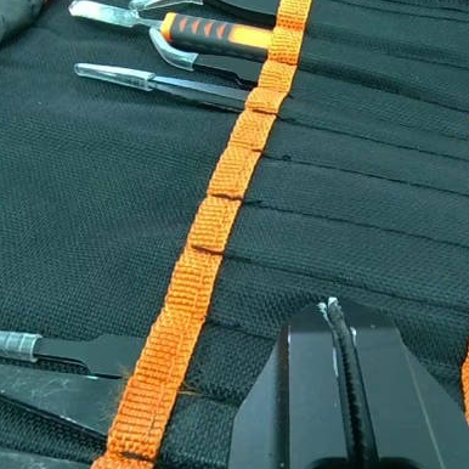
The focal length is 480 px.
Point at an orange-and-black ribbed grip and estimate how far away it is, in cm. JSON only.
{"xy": [190, 32], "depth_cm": 16.3}
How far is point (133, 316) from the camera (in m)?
0.107
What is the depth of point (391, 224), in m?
0.119
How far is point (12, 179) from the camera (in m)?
0.131
